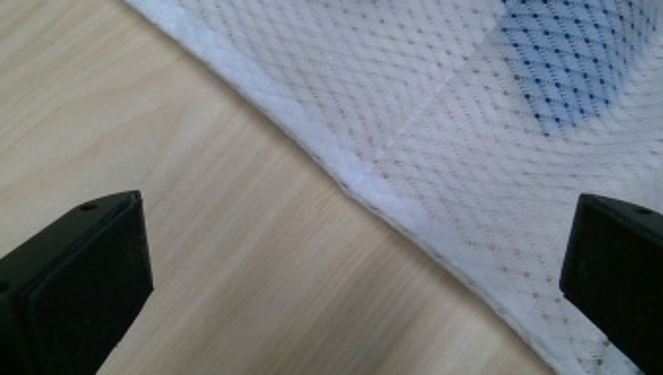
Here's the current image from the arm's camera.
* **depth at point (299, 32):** 5.9 inches
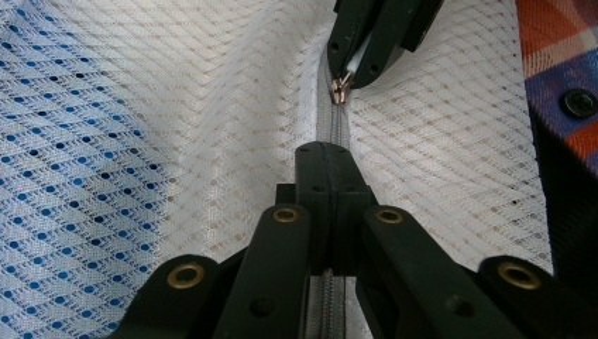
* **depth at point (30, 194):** 3.6 inches
